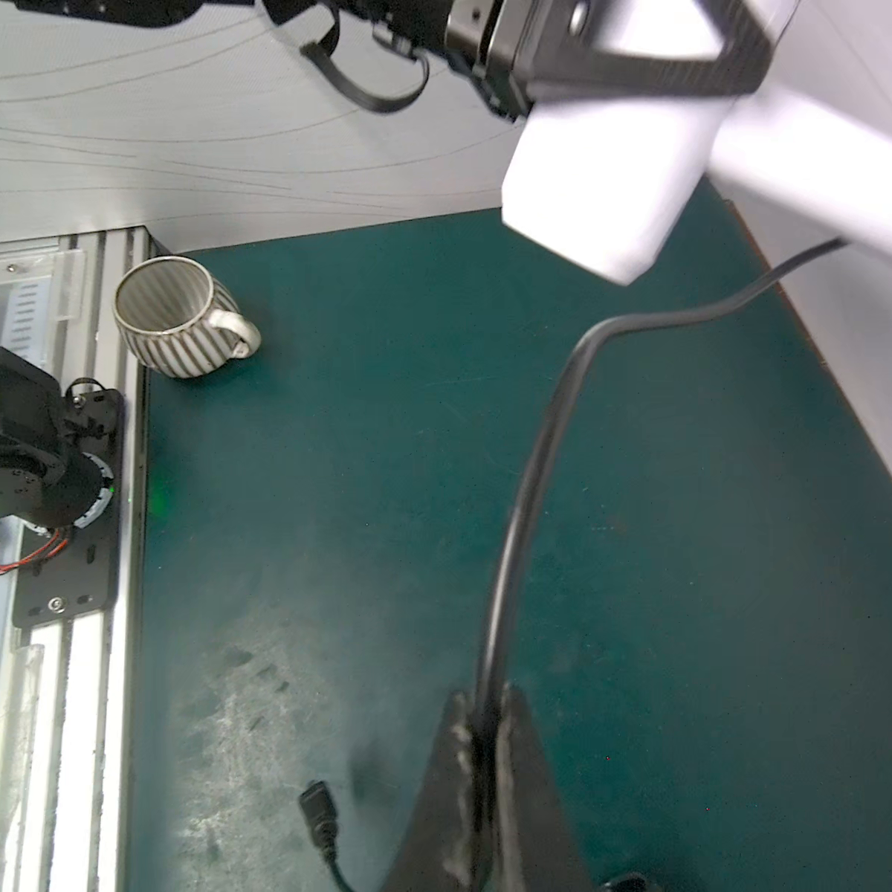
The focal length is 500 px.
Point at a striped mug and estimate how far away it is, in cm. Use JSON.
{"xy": [178, 316], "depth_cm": 49.4}
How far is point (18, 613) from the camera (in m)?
0.406
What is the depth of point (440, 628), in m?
0.431
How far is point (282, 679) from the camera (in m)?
0.405
